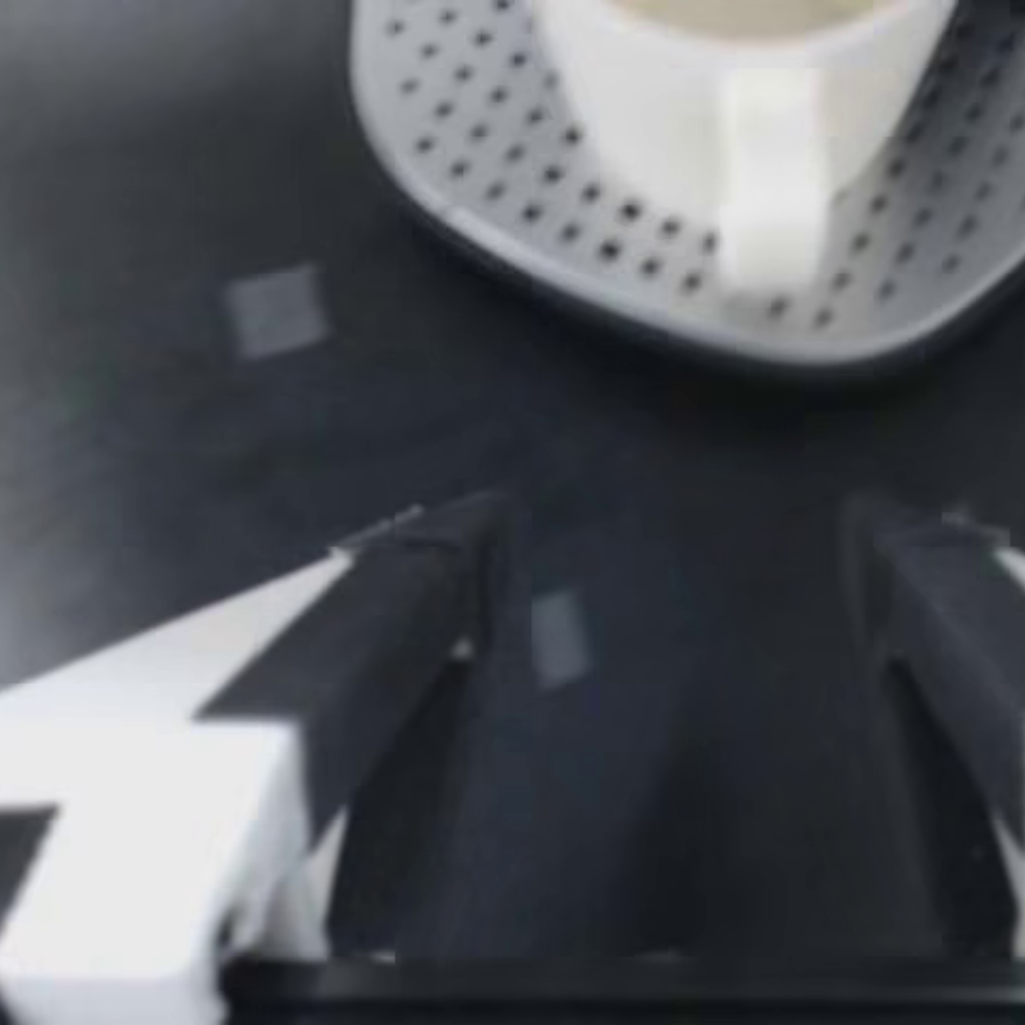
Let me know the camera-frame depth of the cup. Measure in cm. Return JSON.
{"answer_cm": 20.0}
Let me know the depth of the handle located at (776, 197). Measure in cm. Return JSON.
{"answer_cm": 20.1}
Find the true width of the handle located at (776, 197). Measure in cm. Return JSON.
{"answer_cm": 1.5}
